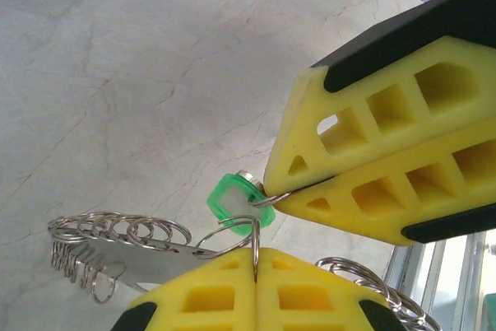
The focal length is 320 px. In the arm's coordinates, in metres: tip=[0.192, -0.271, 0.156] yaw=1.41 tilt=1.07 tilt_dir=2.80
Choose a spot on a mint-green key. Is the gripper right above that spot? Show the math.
Mint-green key: pixel (235, 197)
Spot straight below the gripper: (186, 317)
Error right in the picture ≈ -0.006 m (measured parallel to the ground, though from here the point appears right of the landing spot)
Error up in the picture ≈ 0.021 m
Picture right, in the arm's axes = (cos(yaw), sin(yaw)) = (cos(1.41), sin(1.41)) = (0.160, 0.987)
Picture up, in the arm's axes = (-sin(yaw), cos(yaw)) = (-0.987, 0.160)
Move = error right × picture right + error up × picture up = -0.006 × (0.160, 0.987) + 0.021 × (-0.987, 0.160) = (-0.022, -0.003) m
New position = tip + move = (0.192, -0.271) + (-0.022, -0.003) = (0.170, -0.274) m
Length of the move = √((-0.022)² + (-0.003)²) = 0.022 m
Lined up (within 0.02 m)? 0.022 ≥ 0.02, so no
